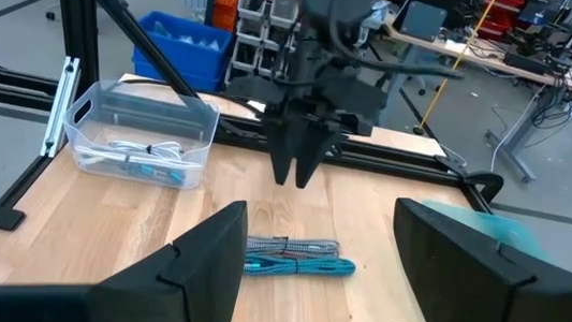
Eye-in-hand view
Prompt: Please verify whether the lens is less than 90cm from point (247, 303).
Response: yes

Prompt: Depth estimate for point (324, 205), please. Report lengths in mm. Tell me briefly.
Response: Relative to the camera, point (324, 205) sits at a depth of 563mm.

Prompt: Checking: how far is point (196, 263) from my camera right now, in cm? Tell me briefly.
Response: Point (196, 263) is at a depth of 6.6cm.

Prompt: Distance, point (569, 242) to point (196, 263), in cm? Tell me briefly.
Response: The vector from point (569, 242) to point (196, 263) has a length of 280.8cm.

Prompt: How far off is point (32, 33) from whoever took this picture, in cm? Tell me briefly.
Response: Along the camera's viewing axis, point (32, 33) is 243.7cm out.

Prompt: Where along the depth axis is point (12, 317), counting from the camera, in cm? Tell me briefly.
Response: In camera coordinates, point (12, 317) has a depth of 3.5cm.

